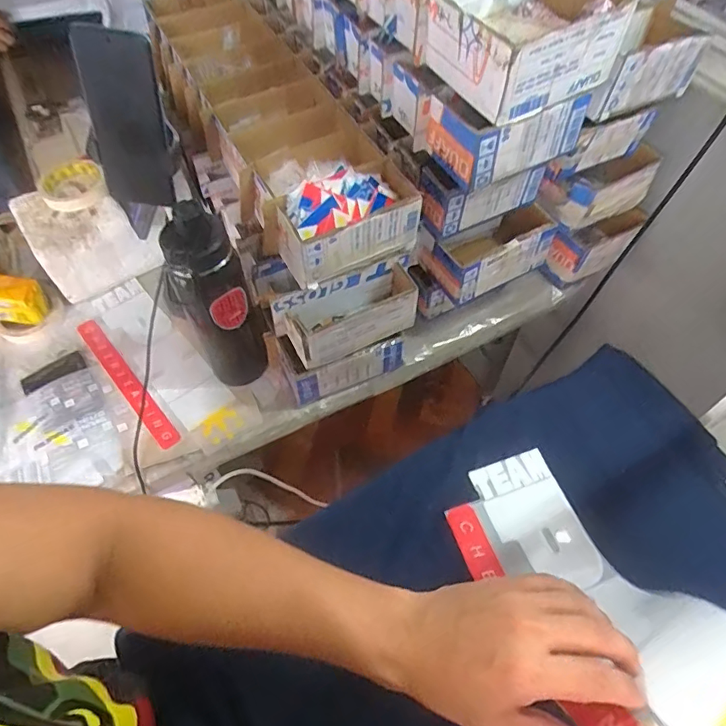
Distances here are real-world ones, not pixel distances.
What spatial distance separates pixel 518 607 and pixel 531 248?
1.609 feet

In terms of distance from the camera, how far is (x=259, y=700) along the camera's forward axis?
39.4 cm

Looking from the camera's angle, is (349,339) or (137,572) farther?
(349,339)

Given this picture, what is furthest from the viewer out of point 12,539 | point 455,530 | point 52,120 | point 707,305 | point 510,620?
point 52,120

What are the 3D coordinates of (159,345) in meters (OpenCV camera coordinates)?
(-0.303, -0.026, 0.769)

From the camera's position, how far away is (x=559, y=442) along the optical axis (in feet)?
1.726

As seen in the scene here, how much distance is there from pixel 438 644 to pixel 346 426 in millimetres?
1170

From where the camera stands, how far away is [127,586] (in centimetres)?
31.6

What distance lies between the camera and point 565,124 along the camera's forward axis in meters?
0.567

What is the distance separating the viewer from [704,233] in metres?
0.716

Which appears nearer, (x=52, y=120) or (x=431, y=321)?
(x=431, y=321)

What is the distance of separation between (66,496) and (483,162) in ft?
1.587

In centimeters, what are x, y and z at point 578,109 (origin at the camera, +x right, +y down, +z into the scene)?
(23.2, -27.3, 55.6)

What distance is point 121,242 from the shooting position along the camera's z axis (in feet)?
2.562

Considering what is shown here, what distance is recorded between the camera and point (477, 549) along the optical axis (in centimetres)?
47.5

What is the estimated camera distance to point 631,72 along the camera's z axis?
1.921ft

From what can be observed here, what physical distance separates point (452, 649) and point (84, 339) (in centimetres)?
69.3

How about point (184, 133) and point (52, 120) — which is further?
point (52, 120)

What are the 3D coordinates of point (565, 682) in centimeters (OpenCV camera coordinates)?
(11.3, 17.9, 28.8)

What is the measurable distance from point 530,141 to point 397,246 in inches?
7.22

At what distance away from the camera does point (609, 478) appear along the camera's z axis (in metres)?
0.514

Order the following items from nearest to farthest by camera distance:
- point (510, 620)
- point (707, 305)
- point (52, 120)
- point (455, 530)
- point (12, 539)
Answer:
1. point (12, 539)
2. point (510, 620)
3. point (455, 530)
4. point (707, 305)
5. point (52, 120)

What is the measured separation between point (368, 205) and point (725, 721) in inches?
20.94
